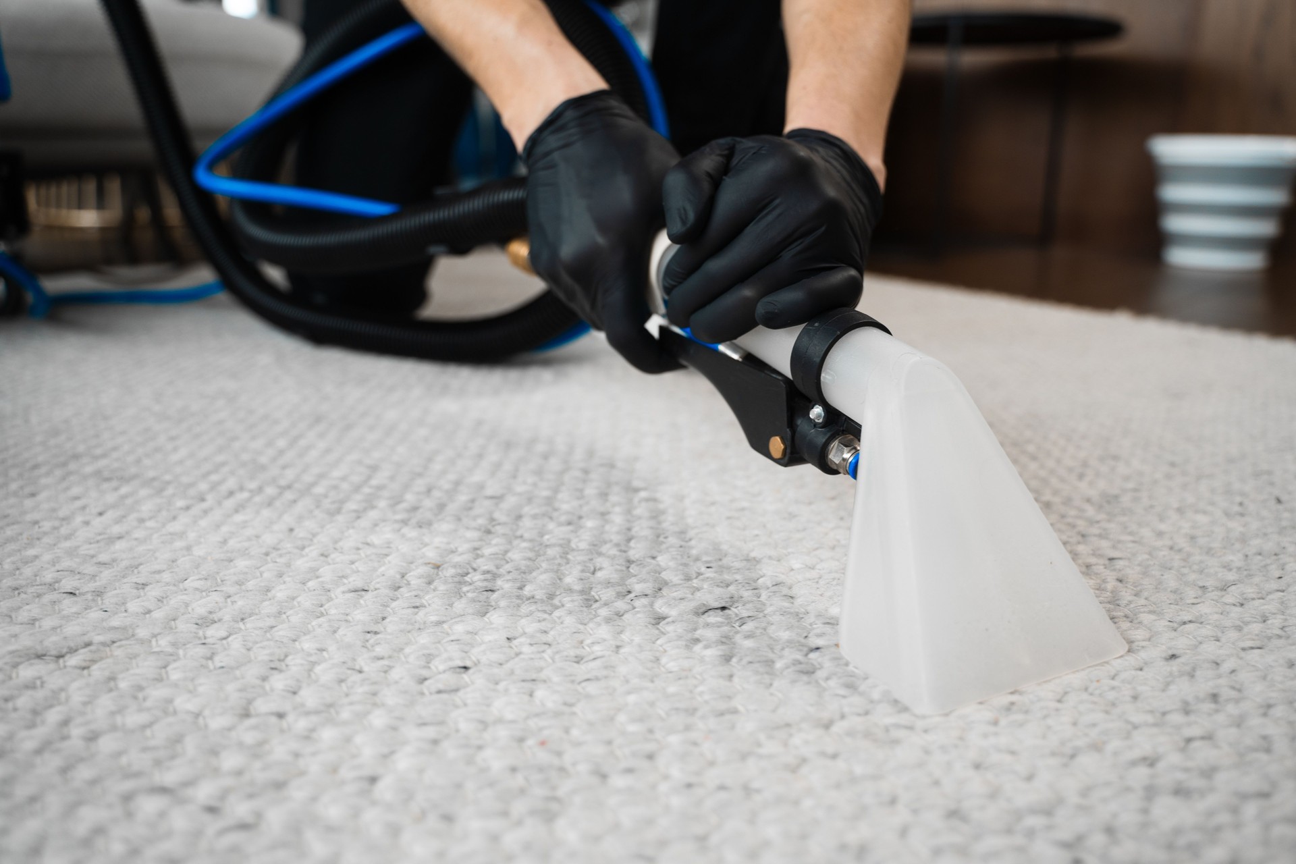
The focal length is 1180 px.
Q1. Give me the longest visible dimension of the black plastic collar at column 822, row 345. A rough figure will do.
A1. 4cm.

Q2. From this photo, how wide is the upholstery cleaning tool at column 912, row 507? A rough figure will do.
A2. Around 8cm across.

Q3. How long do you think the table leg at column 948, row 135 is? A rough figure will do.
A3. Somewhere around 43cm.

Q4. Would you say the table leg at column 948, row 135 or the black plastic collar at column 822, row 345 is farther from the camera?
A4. That's the table leg.

